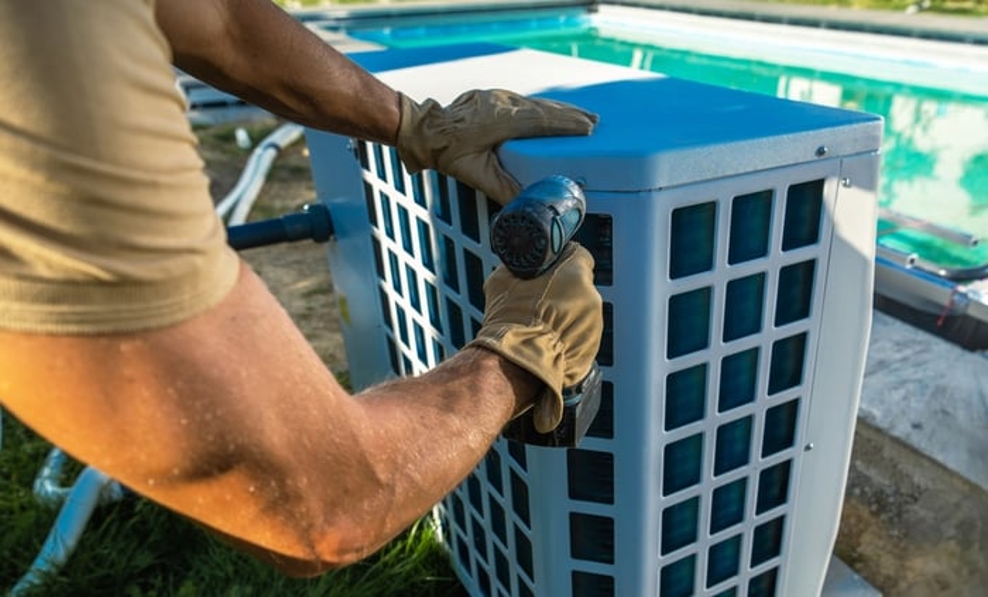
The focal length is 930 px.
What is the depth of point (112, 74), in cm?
64.8
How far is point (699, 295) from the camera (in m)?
1.00
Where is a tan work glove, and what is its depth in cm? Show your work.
Pixel: (480, 134)
Edges: (395, 146), (596, 119)
Span in pixels = √((596 - 395)² + (146 - 119)²) = 203 px
Real span ≈ 23.1 cm
Distance = focal length × real span / span in pixels = 930 × 23.1 / 203 = 105.8 cm
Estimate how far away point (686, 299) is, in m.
1.00
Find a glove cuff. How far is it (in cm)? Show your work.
Pixel: (532, 362)
Edges: (505, 325), (562, 417)
Span in pixels = √((562 - 505)² + (417 - 325)²) = 108 px
Real span ≈ 10.2 cm
Distance = focal length × real span / span in pixels = 930 × 10.2 / 108 = 87.8 cm
